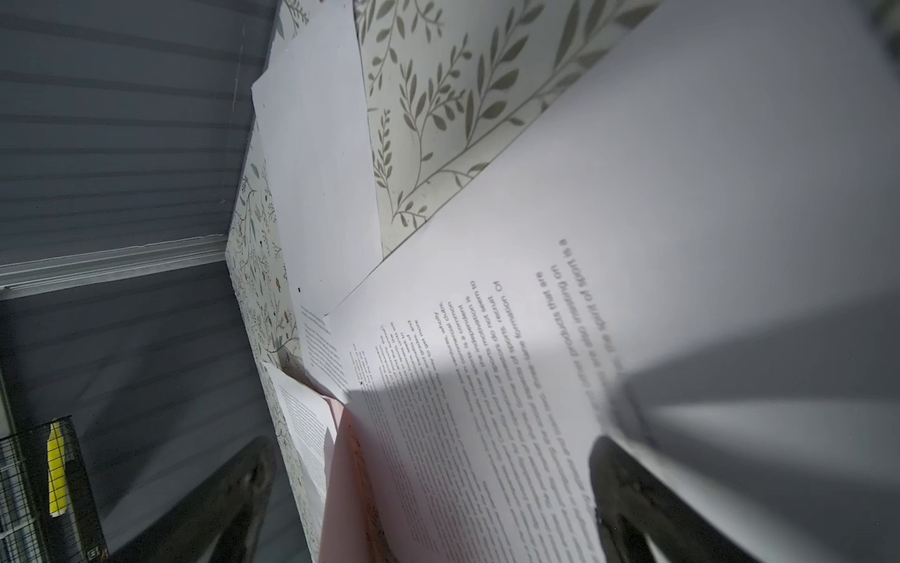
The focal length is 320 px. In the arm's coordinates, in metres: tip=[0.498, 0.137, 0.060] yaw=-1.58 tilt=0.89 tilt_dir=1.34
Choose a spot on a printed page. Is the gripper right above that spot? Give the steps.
Printed page: at (682, 216)
Spot straight below the gripper: (527, 384)
Error right in the picture ≈ 0.038 m
Error up in the picture ≈ 0.065 m
Picture right, in the arm's axes = (cos(yaw), sin(yaw)) = (cos(-1.58), sin(-1.58)) = (-0.009, -1.000)
Picture up, in the arm's axes = (-sin(yaw), cos(yaw)) = (1.000, -0.009)
Move = error right · picture right + error up · picture up = 0.038 · (-0.009, -1.000) + 0.065 · (1.000, -0.009) = (0.065, -0.039) m
New position = tip + move = (0.498, 0.137) + (0.065, -0.039) = (0.563, 0.098) m
Length of the move = √(0.065² + (-0.039)²) = 0.076 m
Lined up (within 0.02 m)? 0.076 ≥ 0.02, so no
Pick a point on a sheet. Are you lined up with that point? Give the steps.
Sheet: at (307, 92)
Spot straight below the gripper: (527, 384)
Error right in the picture ≈ -0.183 m
Error up in the picture ≈ 0.123 m
Picture right, in the arm's axes = (cos(yaw), sin(yaw)) = (cos(-1.58), sin(-1.58)) = (-0.009, -1.000)
Picture up, in the arm's axes = (-sin(yaw), cos(yaw)) = (1.000, -0.009)
Move = error right · picture right + error up · picture up = -0.183 · (-0.009, -1.000) + 0.123 · (1.000, -0.009) = (0.125, 0.182) m
New position = tip + move = (0.498, 0.137) + (0.125, 0.182) = (0.623, 0.319) m
Length of the move = √(0.125² + 0.182²) = 0.221 m
Lined up (within 0.02 m)? 0.221 ≥ 0.02, so no
